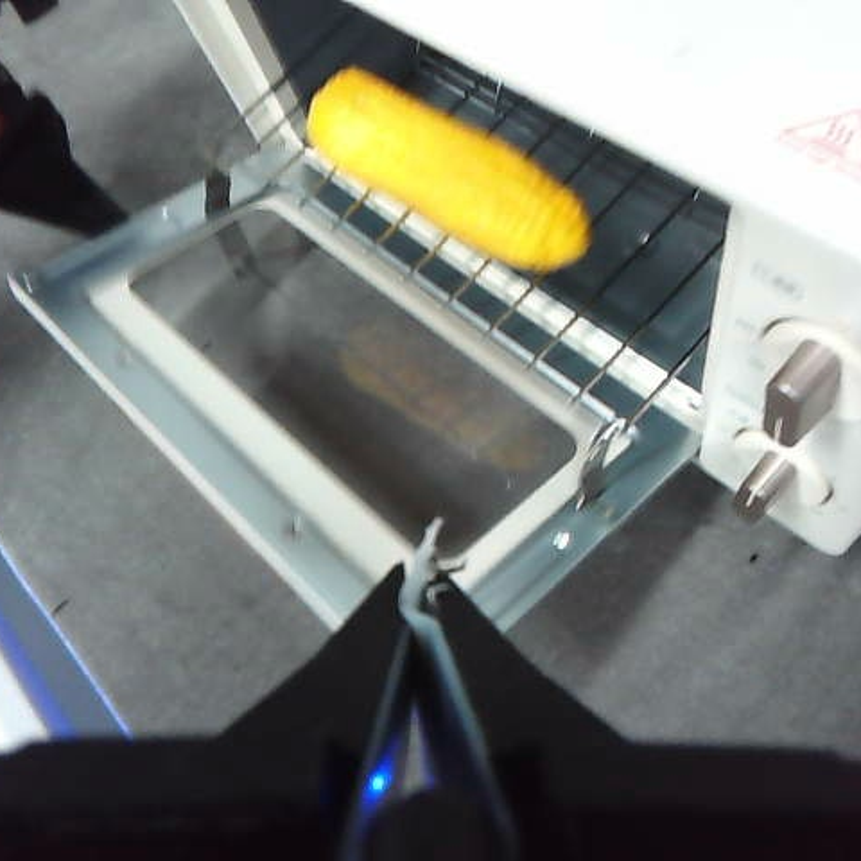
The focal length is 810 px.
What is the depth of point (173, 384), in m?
0.395
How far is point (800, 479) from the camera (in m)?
0.276
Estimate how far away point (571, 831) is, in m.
0.052
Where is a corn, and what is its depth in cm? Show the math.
Position in the image: (451, 171)
Edges: (424, 216), (476, 128)
Size in the image = √((476 - 424)² + (216 - 128)²) = 102 px
Real size ≈ 4.2 cm
Depth = focal length · real size / size in the image = 810 · 4.2 / 102 = 33.4 cm
